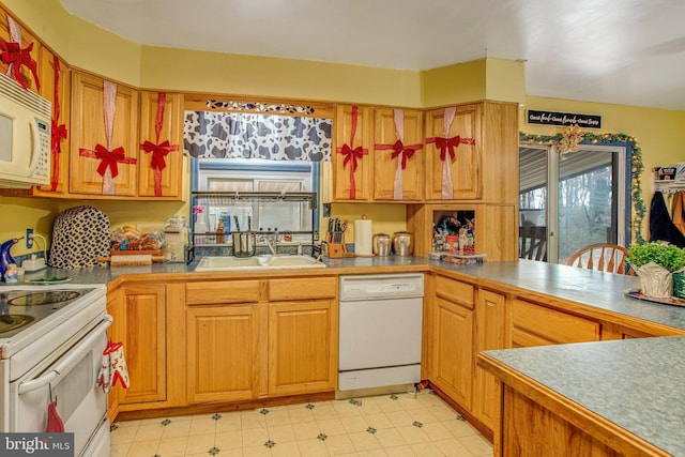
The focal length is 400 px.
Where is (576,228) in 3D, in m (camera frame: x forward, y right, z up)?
(4.22, 2.48, 0.00)

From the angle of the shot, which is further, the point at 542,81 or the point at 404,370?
the point at 542,81

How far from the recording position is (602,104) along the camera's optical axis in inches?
162

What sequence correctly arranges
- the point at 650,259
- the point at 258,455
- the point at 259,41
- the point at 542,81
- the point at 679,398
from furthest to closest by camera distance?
the point at 542,81, the point at 259,41, the point at 258,455, the point at 650,259, the point at 679,398

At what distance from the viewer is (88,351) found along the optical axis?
1.63 metres

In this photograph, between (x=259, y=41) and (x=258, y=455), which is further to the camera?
(x=259, y=41)

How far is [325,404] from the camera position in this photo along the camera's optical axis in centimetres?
265

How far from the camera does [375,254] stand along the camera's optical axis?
10.9 feet

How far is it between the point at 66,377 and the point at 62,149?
149 centimetres

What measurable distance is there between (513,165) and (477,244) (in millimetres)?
666

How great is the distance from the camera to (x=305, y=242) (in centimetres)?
328

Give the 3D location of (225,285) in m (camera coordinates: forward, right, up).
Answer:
(2.47, -0.73, -0.35)

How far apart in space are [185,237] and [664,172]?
15.7ft

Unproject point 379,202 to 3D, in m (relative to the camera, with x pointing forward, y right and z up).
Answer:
(3.18, 0.29, 0.20)

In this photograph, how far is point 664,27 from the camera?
8.13 ft

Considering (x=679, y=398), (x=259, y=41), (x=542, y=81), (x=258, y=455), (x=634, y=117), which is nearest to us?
(x=679, y=398)

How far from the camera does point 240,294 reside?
2.49 metres

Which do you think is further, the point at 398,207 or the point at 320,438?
the point at 398,207

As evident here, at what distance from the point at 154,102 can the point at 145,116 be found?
0.12m

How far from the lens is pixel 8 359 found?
115cm

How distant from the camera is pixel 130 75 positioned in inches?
106

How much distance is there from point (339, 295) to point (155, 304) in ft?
3.71

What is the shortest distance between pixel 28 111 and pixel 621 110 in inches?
196
